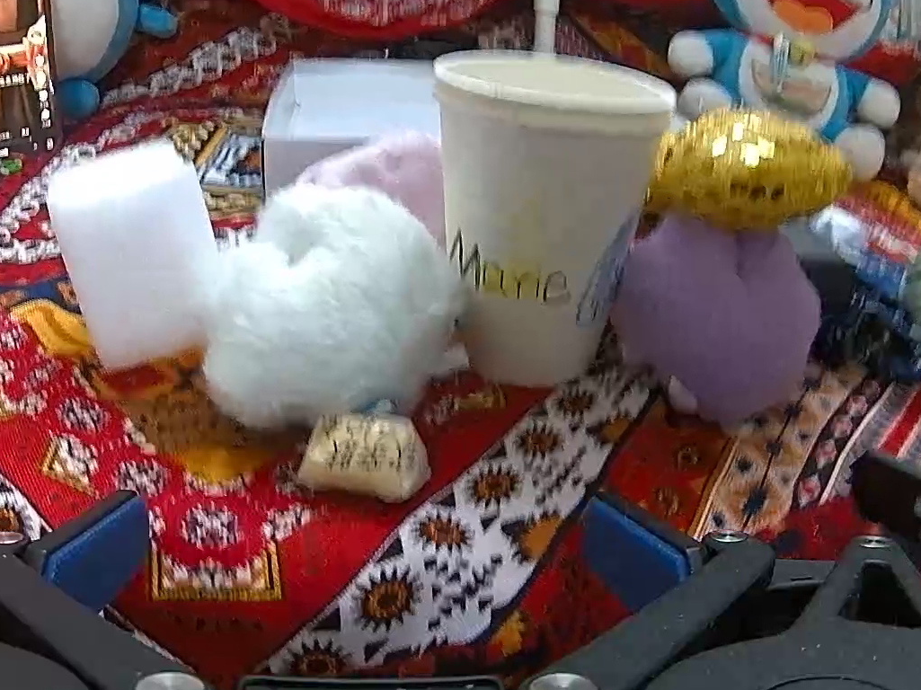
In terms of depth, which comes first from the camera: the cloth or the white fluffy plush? the cloth
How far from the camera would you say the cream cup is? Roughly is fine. Roughly 7 inches.
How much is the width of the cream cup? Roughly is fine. About 2 inches, judging by the image.
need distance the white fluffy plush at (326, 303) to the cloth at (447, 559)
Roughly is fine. Roughly 3 inches.
